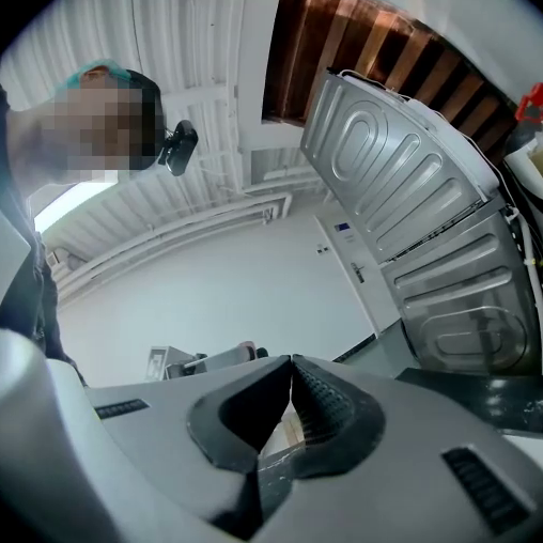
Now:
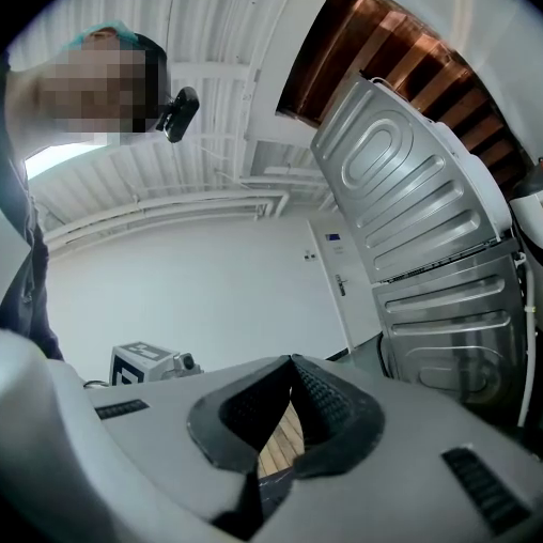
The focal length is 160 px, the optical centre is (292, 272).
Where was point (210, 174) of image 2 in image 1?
[214, 191]
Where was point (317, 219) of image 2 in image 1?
[324, 212]
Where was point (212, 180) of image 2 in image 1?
[217, 196]
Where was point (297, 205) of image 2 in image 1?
[302, 203]
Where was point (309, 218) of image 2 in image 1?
[315, 213]
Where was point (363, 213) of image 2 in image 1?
[359, 200]
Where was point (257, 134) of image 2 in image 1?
[249, 145]
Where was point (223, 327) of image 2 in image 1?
[252, 330]
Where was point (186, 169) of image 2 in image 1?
[191, 191]
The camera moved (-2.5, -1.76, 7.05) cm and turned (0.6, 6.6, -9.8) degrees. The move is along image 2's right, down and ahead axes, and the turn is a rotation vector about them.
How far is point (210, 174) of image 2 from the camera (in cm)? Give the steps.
Same point in image 1: (214, 191)
Lens distortion: too large to triangulate
Depth by eye ≈ 159.8 cm
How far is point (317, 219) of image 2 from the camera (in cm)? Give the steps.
Same point in image 1: (324, 212)
Lens distortion: small
With the camera's turn undone = (324, 212) rotated by (-0.6, -6.6, 9.8) degrees = (315, 220)
Shift in x = 315 - 317 = -2 px, too small to triangulate
Depth by eye ≈ 254.3 cm
